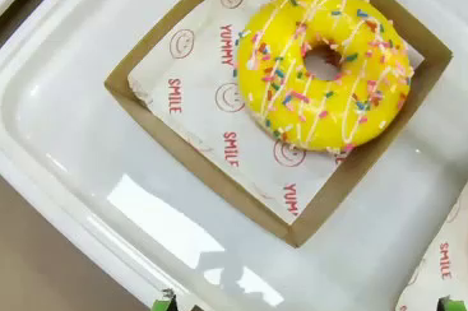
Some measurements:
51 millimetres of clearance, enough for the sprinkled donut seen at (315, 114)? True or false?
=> False
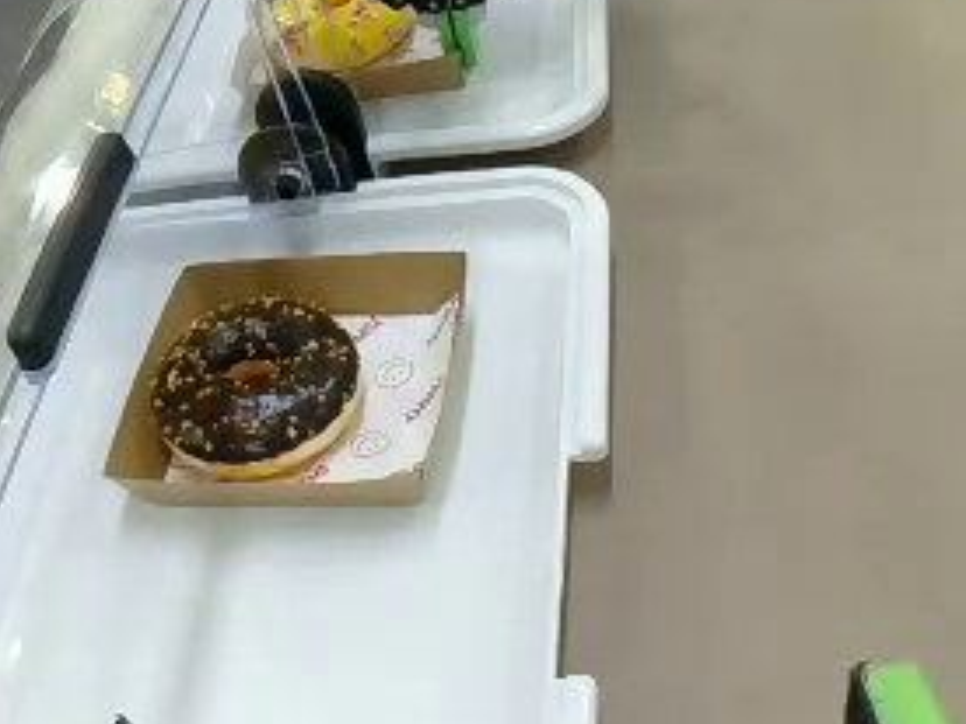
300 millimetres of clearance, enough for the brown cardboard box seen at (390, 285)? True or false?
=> True
